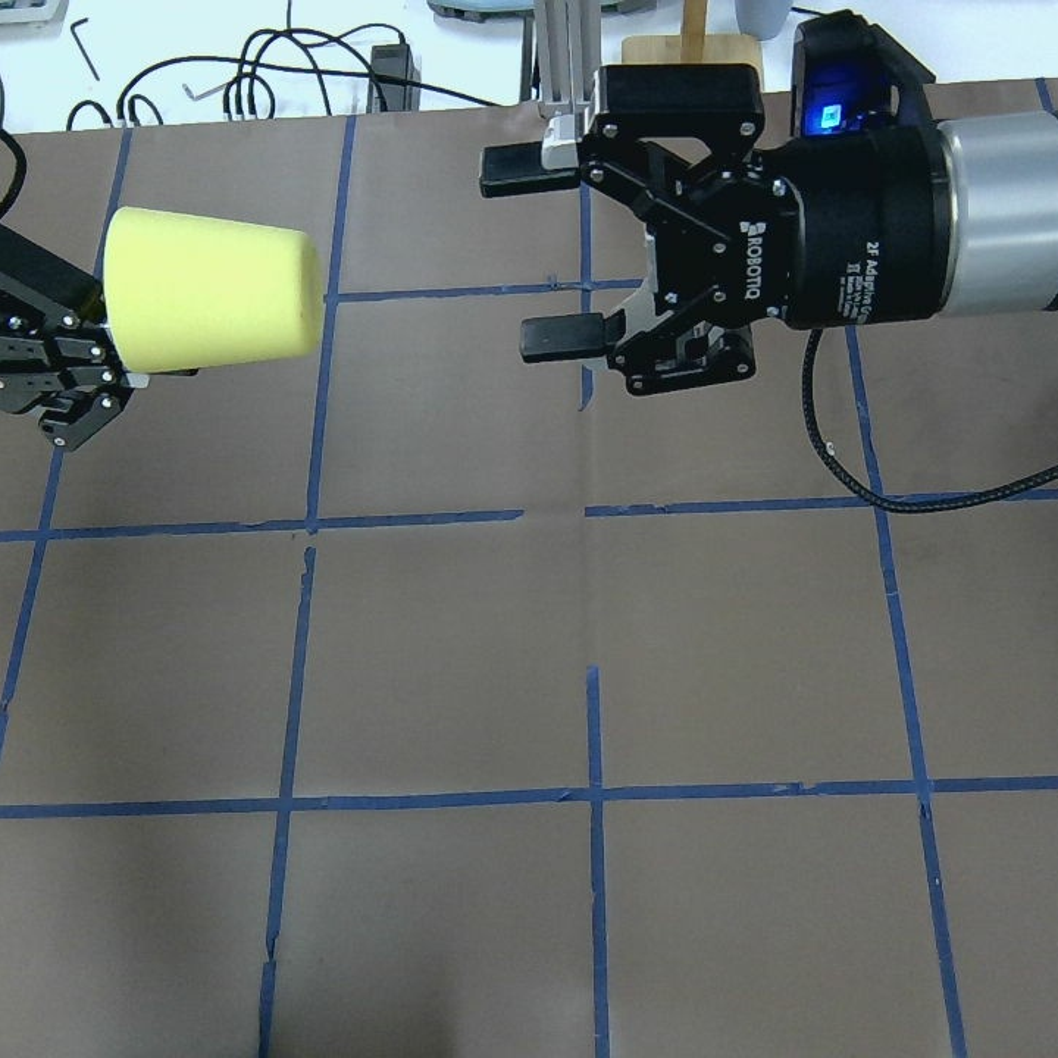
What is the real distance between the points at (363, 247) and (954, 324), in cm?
56.7
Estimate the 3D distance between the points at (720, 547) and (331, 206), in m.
0.532
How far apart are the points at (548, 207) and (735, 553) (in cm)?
41.3
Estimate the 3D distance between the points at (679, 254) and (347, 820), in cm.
54.8
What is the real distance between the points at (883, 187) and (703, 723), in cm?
51.1
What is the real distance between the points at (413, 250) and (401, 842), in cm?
56.3
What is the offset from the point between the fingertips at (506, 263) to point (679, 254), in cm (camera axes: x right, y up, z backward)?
7.0, -0.1, 1.9
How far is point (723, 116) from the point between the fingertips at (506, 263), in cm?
11.2
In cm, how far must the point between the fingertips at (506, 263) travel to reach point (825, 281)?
13.0
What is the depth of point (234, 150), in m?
1.083
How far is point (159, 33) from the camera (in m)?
1.281
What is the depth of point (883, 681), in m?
0.808
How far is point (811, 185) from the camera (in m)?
0.377
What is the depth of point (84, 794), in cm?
80.5
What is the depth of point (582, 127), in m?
0.366
